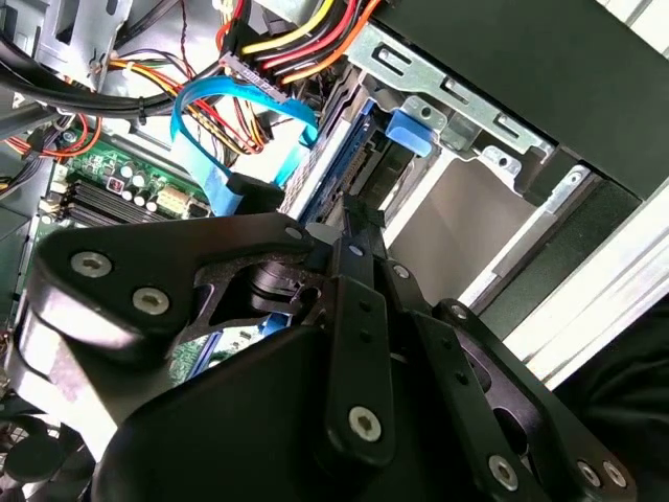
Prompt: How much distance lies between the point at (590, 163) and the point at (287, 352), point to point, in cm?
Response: I get 12.4 centimetres.

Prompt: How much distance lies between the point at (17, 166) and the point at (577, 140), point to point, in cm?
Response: I get 35.9 centimetres.

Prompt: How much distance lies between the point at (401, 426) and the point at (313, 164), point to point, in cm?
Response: I get 12.3 centimetres.

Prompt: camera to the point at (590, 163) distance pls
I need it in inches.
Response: About 5.5 inches.

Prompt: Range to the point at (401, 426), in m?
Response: 0.076 metres, roughly.

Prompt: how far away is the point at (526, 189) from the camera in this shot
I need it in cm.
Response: The depth is 14.9 centimetres.

